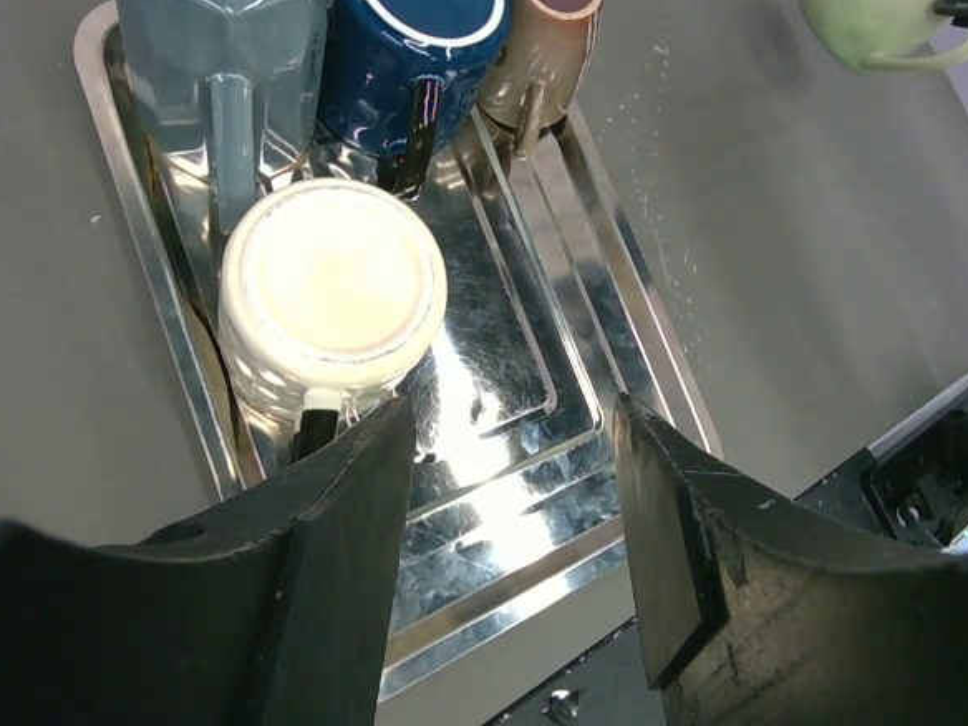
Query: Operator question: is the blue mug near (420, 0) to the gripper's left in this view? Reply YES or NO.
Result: YES
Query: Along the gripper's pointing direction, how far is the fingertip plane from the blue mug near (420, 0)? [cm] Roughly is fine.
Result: The blue mug near (420, 0) lies ahead of the gripper tips, along the gripper axis, by 21 cm.
